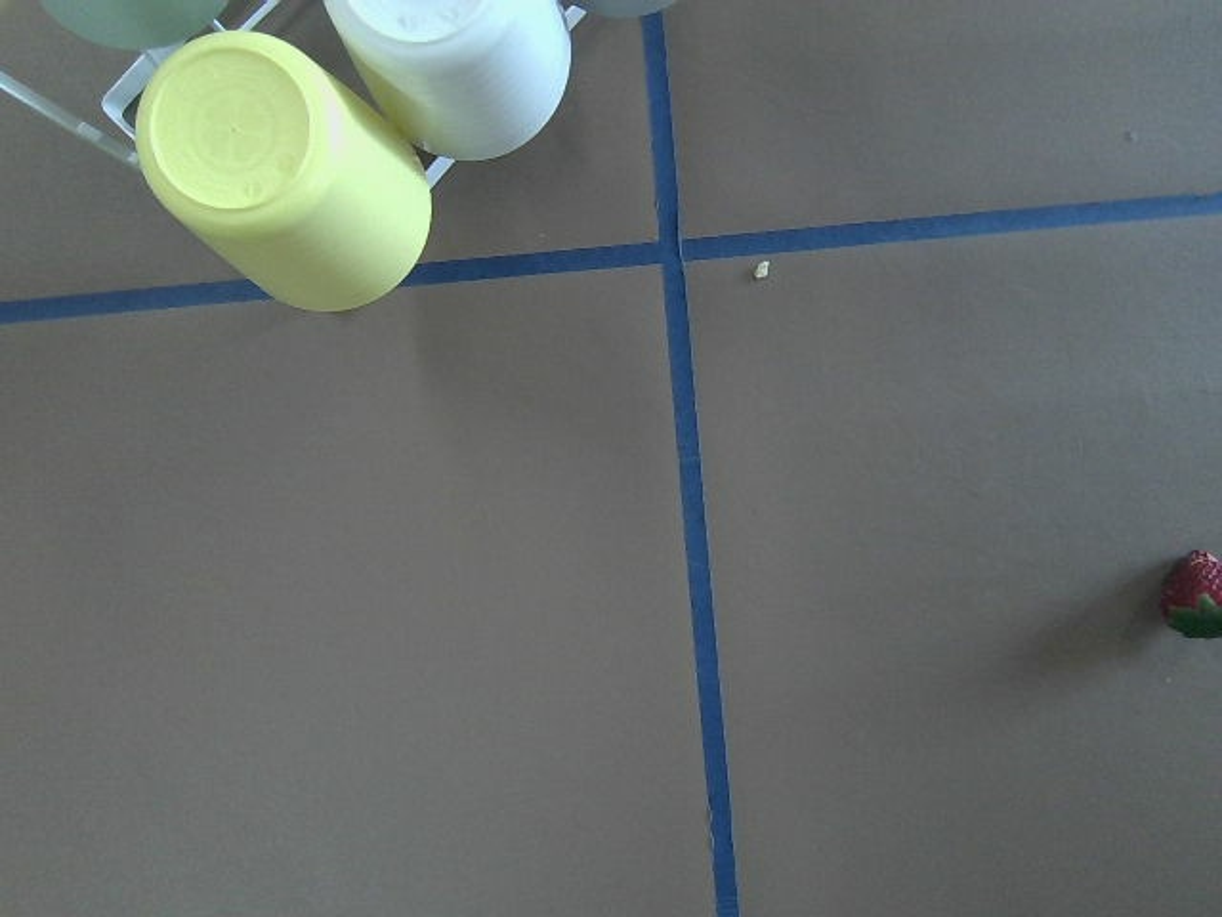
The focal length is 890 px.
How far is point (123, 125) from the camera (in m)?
0.39
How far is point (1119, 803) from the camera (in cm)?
39.1
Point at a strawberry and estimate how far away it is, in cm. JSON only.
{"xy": [1190, 602], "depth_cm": 36.6}
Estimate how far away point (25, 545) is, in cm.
39.7
